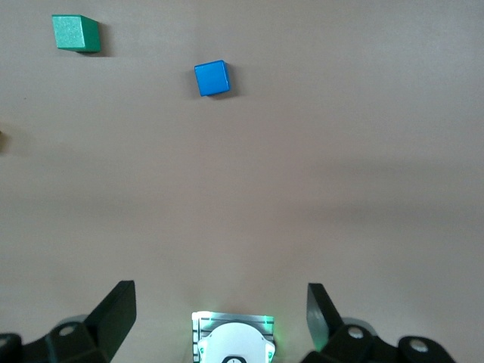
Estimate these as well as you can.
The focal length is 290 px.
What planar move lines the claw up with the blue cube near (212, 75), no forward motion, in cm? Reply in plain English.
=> Translate 3.7 cm to the left and 19.8 cm up.
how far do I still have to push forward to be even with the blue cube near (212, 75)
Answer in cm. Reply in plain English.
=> 33.9 cm more.
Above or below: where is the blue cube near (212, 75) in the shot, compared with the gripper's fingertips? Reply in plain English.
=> The blue cube near (212, 75) appears above the gripper's fingertips in the shot.
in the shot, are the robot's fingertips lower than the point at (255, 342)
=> No.
